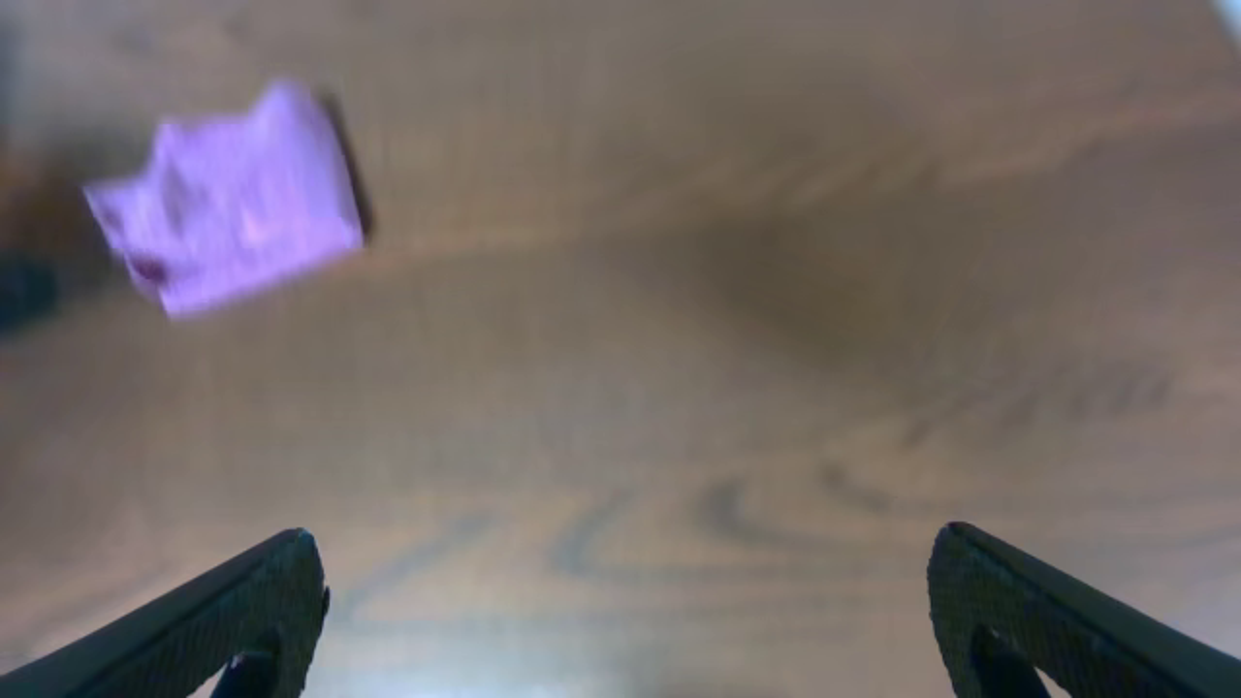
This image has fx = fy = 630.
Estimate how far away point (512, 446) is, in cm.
39.5
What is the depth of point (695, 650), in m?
0.354
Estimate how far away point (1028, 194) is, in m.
0.438
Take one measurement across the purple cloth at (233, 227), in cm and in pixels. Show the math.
Physical size: about 13.1 cm
Edge pixels: (195, 121), (256, 289)
Apparent size = sqrt((256 - 195)^2 + (289 - 121)^2) = 179 px
